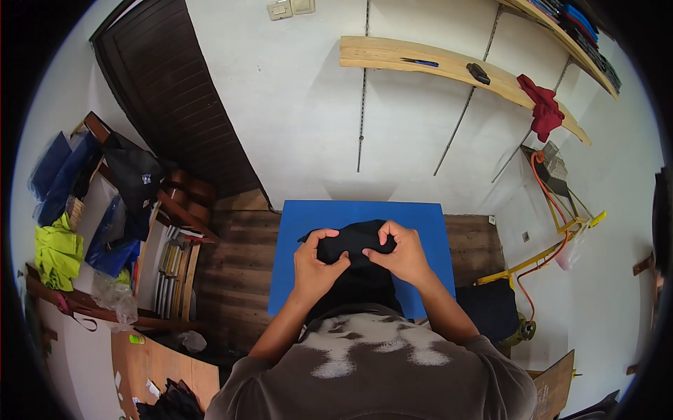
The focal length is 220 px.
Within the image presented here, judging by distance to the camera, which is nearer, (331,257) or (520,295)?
(331,257)

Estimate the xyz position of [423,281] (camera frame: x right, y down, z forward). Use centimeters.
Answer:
(15.5, 11.3, 37.7)

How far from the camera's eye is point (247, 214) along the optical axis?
185.3cm

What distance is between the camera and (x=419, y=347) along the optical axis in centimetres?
25.9

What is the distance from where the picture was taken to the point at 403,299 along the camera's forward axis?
0.71 metres

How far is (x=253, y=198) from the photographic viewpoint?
6.413 feet

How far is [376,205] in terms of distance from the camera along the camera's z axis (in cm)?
90.1

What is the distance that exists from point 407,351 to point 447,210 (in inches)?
65.40

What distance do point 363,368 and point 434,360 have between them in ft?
0.31

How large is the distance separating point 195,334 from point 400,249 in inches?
61.63

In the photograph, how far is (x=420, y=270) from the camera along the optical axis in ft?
1.23

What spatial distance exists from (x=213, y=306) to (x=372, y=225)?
1.59 meters

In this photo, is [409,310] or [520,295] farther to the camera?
[520,295]

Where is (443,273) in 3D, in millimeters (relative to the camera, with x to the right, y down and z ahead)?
(389, 199, 743)

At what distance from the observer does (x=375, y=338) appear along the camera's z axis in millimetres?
320

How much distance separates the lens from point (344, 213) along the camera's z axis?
2.878 ft

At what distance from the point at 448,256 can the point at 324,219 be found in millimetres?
525

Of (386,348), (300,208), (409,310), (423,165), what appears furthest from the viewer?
(423,165)

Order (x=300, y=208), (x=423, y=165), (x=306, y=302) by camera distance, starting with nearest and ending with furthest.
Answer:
1. (x=306, y=302)
2. (x=300, y=208)
3. (x=423, y=165)

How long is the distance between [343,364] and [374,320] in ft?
0.57

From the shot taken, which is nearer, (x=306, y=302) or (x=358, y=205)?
(x=306, y=302)

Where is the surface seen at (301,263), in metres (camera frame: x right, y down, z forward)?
(-0.071, 0.075, 0.377)

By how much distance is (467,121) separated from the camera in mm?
877
